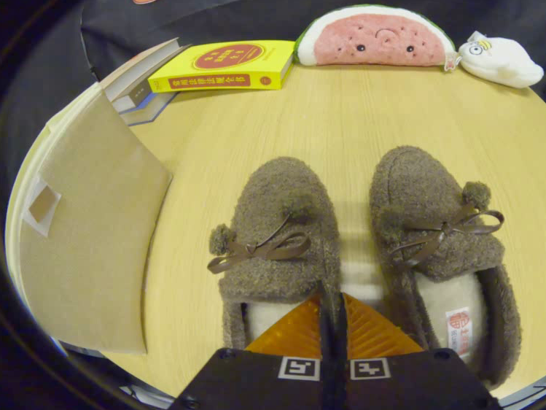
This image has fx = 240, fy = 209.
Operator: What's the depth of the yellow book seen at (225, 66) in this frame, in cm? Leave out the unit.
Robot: 34.4
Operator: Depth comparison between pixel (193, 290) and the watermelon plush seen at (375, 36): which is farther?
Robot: watermelon plush seen at (375, 36)
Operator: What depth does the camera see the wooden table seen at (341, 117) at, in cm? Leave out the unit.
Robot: 28.7
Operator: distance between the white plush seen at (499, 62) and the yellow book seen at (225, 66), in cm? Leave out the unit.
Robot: 53.8
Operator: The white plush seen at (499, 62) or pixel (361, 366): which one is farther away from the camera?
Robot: white plush seen at (499, 62)
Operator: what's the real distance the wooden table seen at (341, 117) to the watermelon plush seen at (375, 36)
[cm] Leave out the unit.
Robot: 21.4
